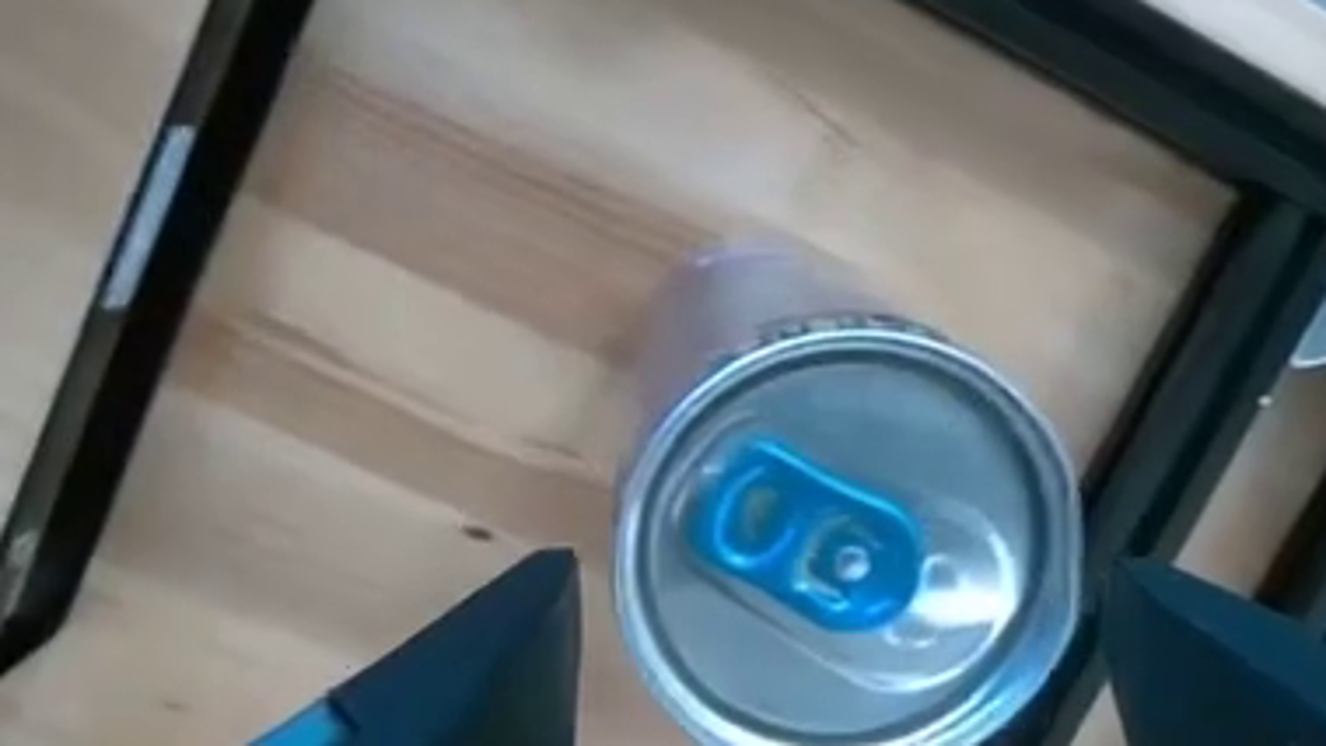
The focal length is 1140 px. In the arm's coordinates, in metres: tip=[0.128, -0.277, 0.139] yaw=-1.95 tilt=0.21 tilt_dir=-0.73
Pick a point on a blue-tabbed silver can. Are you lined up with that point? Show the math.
Blue-tabbed silver can: pixel (848, 551)
Going straight down, the gripper lands at: (850, 555)
Gap right in the picture ≈ -0.001 m
Gap up in the picture ≈ 0.000 m
Picture right, in the arm's axes = (cos(yaw), sin(yaw)) = (cos(-1.95), sin(-1.95)) = (-0.370, -0.929)
Picture up, in the arm's axes = (-sin(yaw), cos(yaw)) = (0.929, -0.370)
Move = gap right × picture right + gap up × picture up = -0.001 × (-0.370, -0.929) + 0.000 × (0.929, -0.370) = (0.000, 0.001) m
Goal = tip + move = (0.128, -0.277) + (0.000, 0.001) = (0.128, -0.276) m
Distance to move = √(0.000² + 0.001²) = 0.001 m
Lined up (within 0.02 m)? 0.001 < 0.02, so yes
